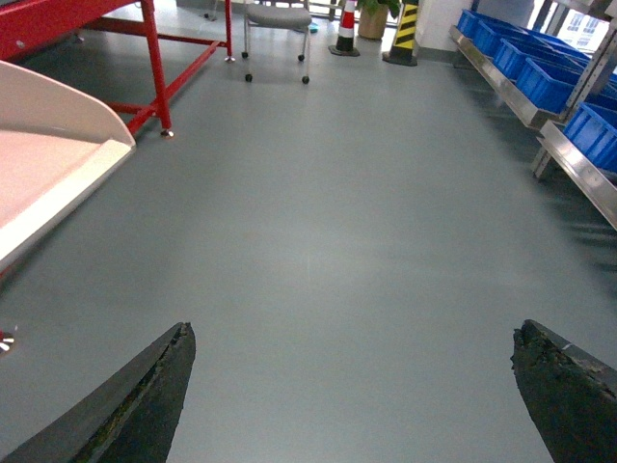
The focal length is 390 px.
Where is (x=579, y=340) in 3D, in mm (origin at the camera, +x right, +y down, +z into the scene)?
(985, 375, 1428)

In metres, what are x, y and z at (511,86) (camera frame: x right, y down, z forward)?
(1.228, -0.957, 2.401)

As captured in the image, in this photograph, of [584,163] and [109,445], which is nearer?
[109,445]

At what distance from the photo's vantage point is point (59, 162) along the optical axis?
293 mm

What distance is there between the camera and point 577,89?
1.997 metres

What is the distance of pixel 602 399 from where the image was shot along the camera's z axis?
0.071 meters

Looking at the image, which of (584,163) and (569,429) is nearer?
(569,429)

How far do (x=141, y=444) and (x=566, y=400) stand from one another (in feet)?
0.283

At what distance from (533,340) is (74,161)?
0.325 m

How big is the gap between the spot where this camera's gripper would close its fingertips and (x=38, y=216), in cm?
24.2

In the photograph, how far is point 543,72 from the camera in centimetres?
217.5

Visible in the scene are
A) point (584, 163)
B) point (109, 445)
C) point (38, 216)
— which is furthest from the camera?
point (584, 163)

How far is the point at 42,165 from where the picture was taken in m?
0.288

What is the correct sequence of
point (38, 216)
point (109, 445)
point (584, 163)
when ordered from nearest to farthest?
point (109, 445) < point (38, 216) < point (584, 163)

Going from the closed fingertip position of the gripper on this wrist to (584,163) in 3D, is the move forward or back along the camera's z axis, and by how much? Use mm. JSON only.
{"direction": "forward", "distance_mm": 1622}

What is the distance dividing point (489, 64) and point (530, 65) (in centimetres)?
50.3

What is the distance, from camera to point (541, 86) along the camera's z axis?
2.155 metres

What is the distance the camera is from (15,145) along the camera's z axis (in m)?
0.297

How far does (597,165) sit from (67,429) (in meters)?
2.110

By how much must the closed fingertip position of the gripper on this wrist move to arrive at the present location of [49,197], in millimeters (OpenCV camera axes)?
(-188, -51, 159)

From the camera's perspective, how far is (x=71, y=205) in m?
0.280

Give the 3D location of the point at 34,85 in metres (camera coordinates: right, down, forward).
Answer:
(-0.215, -0.118, 0.295)

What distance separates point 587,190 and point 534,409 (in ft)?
6.490

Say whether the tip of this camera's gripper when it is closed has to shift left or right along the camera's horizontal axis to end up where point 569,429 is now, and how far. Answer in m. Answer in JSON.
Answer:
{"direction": "right", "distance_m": 0.044}

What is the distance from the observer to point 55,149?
30.0 cm

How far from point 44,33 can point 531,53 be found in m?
2.917
